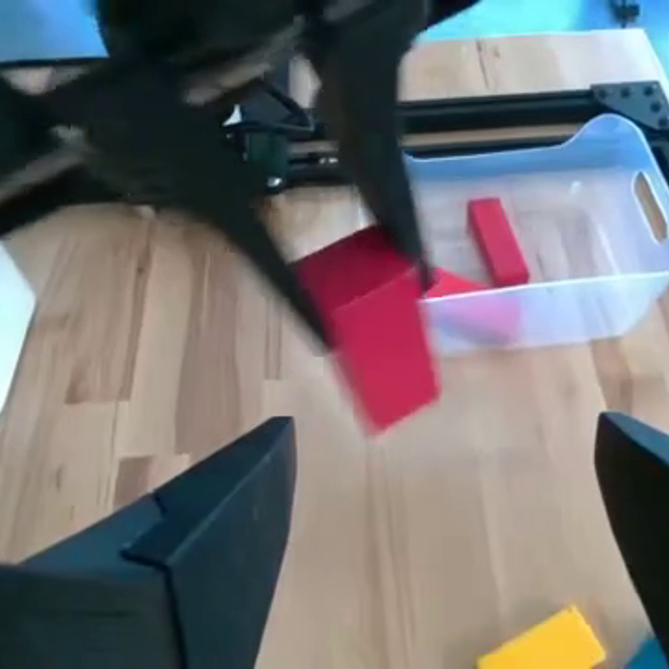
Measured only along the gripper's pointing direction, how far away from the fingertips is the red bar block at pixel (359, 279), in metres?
0.072 metres more.
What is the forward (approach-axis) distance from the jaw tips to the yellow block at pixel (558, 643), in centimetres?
The yellow block at pixel (558, 643): 13.8 centimetres.
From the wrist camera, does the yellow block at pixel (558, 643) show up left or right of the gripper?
Right, no doubt.
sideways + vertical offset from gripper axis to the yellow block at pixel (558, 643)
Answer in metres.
Move 0.074 metres to the right and 0.202 metres down.
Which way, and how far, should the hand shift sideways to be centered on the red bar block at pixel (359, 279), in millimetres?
Should be 21 millimetres to the left.
